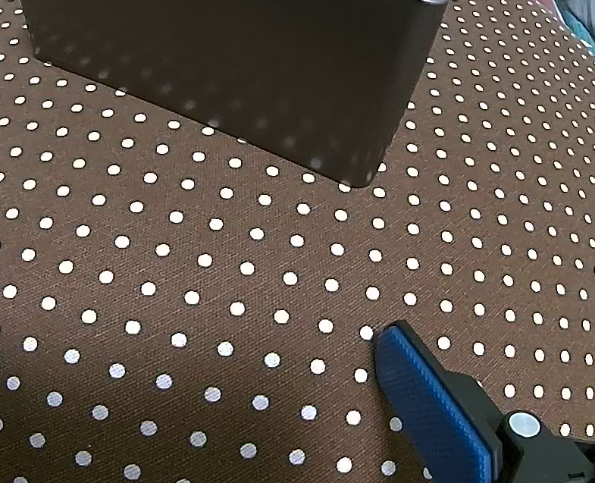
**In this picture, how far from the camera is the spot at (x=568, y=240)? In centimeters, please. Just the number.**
15.7

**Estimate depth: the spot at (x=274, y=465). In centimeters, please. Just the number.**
10.0

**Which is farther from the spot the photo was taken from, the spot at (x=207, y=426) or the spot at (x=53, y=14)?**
spot at (x=53, y=14)

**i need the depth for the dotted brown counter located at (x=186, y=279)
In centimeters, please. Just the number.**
12.0

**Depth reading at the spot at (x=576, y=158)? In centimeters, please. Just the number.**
18.4

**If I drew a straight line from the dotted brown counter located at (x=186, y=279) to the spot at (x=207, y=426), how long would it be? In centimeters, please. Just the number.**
3.9

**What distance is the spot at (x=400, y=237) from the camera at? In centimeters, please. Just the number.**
14.1

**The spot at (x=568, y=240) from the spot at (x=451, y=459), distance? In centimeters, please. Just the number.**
11.4

